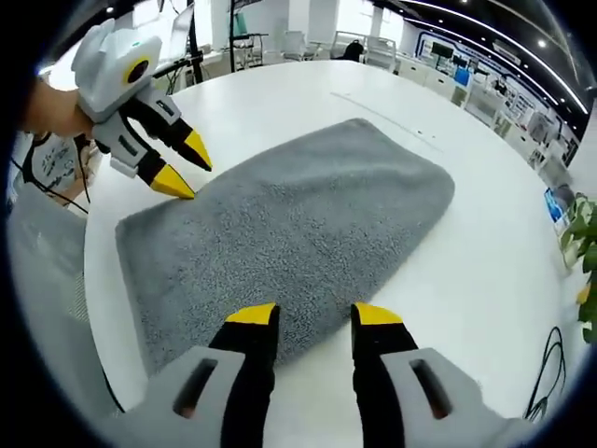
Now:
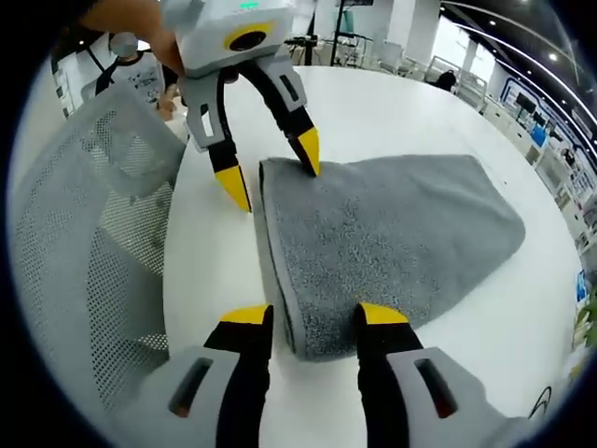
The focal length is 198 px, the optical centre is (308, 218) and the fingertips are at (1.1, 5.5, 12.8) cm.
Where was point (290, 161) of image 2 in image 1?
[151, 208]
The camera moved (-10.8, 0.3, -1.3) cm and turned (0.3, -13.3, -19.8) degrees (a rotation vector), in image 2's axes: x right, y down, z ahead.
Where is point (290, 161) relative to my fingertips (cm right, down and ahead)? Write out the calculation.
Same point in image 1: (151, 208)
Lens distortion: too large to triangulate
Depth by eye ≈ 20.7 cm
Right of the camera ≈ -2.0 cm
Down from the camera ≈ -6.1 cm
From the fingertips = (right, down, depth) − fingertips = (-2.0, -6.1, 20.7) − (1.1, 5.5, 12.8) = (-3.1, -11.6, 7.9) cm
Would closing now pinch that exact spot? no
